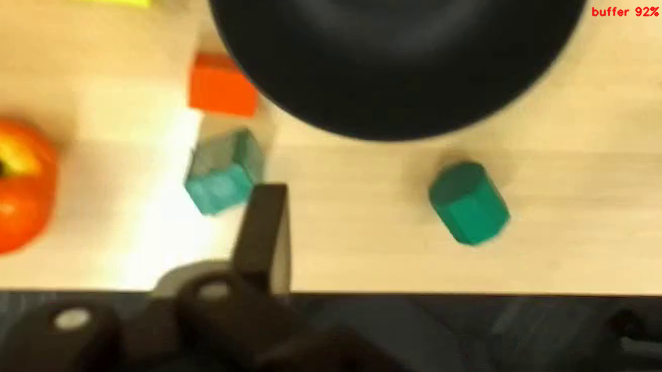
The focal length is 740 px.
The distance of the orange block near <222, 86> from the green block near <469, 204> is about sixteen centimetres.
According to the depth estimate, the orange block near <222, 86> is forty-one centimetres from the camera.
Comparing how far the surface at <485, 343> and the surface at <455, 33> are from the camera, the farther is the surface at <485, 343>.
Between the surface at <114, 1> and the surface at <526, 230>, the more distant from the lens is the surface at <526, 230>.
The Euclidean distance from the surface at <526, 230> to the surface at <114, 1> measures twenty-nine centimetres.
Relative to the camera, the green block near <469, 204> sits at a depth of forty-three centimetres.
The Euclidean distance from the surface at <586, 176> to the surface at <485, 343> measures one hundred thirty-seven centimetres.
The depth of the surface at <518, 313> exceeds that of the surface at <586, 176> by one hundred twenty-four centimetres.
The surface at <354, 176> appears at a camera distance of forty-six centimetres.
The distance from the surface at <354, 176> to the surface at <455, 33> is twelve centimetres.
